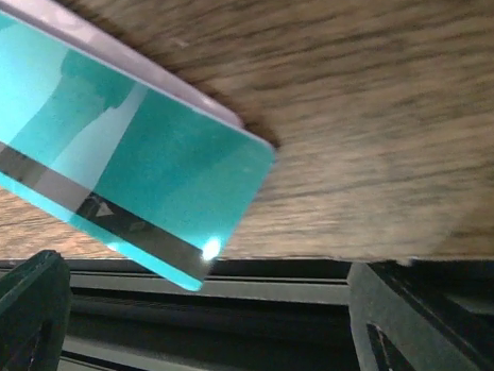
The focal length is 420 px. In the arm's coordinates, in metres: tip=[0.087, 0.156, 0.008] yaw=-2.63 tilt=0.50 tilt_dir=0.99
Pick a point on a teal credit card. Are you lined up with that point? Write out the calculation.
Teal credit card: pixel (133, 166)
Spot straight below the gripper: (209, 276)
Gap right in the picture ≈ -0.015 m
Gap up in the picture ≈ 0.030 m
Picture right, in the arm's axes = (cos(yaw), sin(yaw)) = (cos(-2.63), sin(-2.63)) = (-0.872, -0.490)
Picture up, in the arm's axes = (-sin(yaw), cos(yaw)) = (0.490, -0.872)
Move = gap right × picture right + gap up × picture up = -0.015 × (-0.872, -0.490) + 0.030 × (0.490, -0.872) = (0.028, -0.019) m
New position = tip + move = (0.087, 0.156) + (0.028, -0.019) = (0.115, 0.137) m
Distance to move = √(0.028² + (-0.019)²) = 0.034 m
Lined up (within 0.02 m)? 0.034 ≥ 0.02, so no
